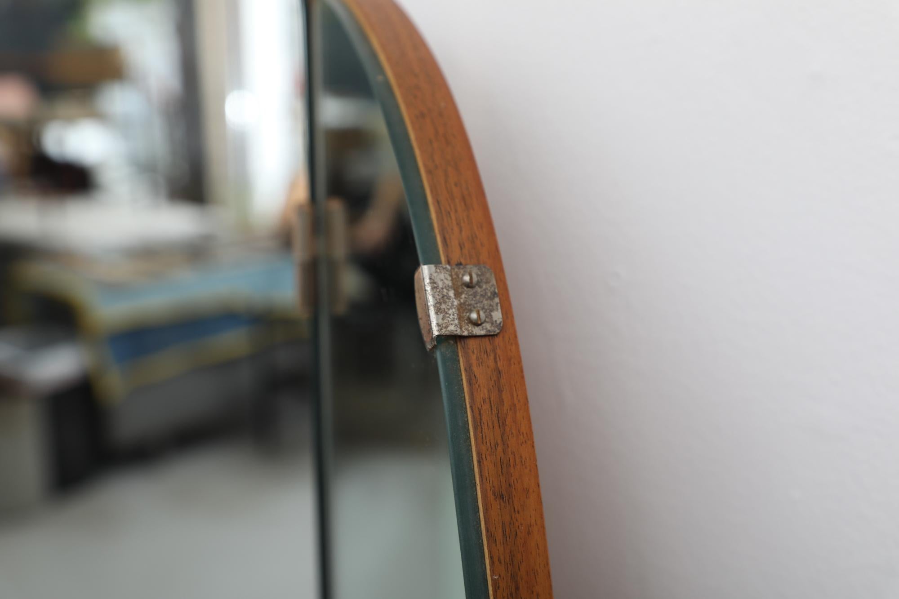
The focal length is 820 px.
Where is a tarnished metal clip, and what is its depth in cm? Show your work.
Location: (456, 301)
Edge pixels: (415, 296), (499, 308)
Span in the image = √((499 − 415)² + (308 − 296)²) = 85 px
Actual span ≈ 2.1 cm
Distance = focal length × actual span ÷ span in the image = 820 × 2.1 ÷ 85 = 20.3 cm
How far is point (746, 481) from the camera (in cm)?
23.8
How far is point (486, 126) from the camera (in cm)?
27.5
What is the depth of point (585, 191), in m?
0.26
